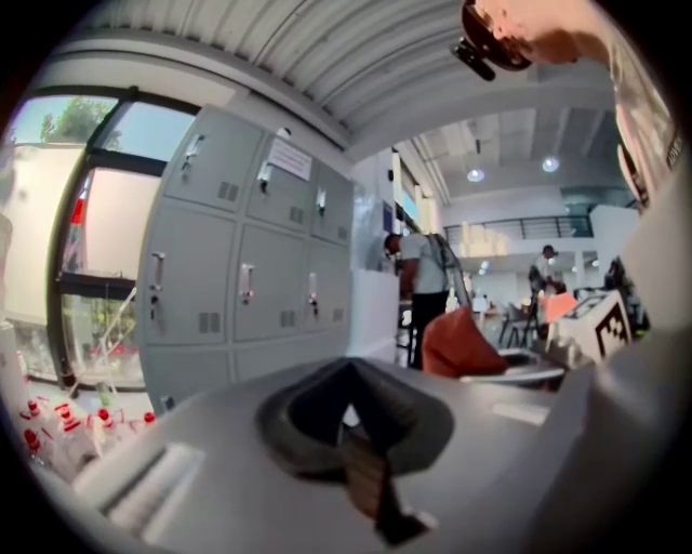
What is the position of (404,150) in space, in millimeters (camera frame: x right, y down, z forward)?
(1580, -3476, 3699)

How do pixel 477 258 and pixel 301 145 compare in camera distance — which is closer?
pixel 301 145

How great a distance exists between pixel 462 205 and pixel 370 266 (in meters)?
6.83

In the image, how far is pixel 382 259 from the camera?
135.2cm

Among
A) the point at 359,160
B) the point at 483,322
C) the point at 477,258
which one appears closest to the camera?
the point at 359,160

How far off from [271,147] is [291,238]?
42.8cm

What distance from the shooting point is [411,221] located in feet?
12.43

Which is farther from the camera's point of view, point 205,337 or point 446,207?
point 446,207

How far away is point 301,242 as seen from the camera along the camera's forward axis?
2.278ft

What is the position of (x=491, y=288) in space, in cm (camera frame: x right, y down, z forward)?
(549.6, 43.9, 503.7)

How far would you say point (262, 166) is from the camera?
1.798ft

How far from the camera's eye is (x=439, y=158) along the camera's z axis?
4.12 metres

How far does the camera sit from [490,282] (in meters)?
5.09

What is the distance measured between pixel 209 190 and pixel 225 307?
0.40 meters

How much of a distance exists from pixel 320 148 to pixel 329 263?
1339mm

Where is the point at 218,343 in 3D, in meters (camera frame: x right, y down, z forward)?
(-0.425, 0.221, 0.435)

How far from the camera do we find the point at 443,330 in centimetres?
12.3

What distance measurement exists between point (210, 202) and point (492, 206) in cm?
784.3

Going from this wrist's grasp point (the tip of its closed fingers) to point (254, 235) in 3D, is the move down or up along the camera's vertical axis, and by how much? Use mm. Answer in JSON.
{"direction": "up", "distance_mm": 207}

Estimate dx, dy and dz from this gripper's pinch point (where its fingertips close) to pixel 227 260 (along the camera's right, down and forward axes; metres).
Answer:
(-0.409, -0.109, 0.362)

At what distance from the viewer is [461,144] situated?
3.40m

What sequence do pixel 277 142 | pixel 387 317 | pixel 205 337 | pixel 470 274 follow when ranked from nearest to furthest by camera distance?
pixel 205 337, pixel 277 142, pixel 387 317, pixel 470 274

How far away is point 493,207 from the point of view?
4.73m

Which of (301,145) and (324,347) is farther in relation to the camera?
(301,145)

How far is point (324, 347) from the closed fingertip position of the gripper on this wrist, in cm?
74.1

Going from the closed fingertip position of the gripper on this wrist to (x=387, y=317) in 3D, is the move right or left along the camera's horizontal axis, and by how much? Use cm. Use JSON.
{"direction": "right", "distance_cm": 28.1}

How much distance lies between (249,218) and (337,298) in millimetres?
558
